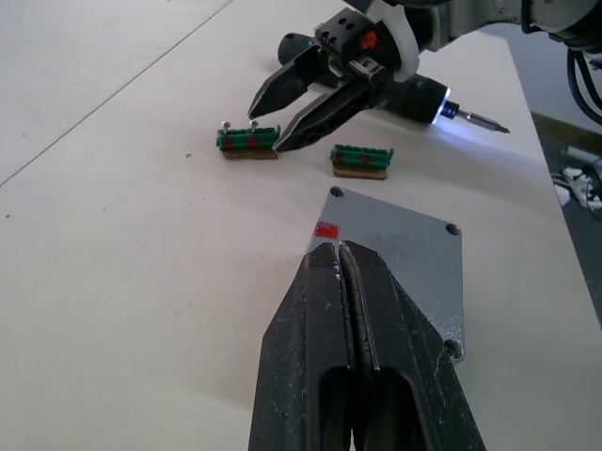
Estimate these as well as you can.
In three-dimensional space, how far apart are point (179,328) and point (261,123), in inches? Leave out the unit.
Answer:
6.6
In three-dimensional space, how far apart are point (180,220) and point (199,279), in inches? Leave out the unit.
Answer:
1.7
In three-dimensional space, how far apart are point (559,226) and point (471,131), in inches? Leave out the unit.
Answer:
4.6
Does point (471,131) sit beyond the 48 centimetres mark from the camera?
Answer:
no
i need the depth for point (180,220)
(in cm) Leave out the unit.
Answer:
21.4
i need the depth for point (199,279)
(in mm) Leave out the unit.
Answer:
189
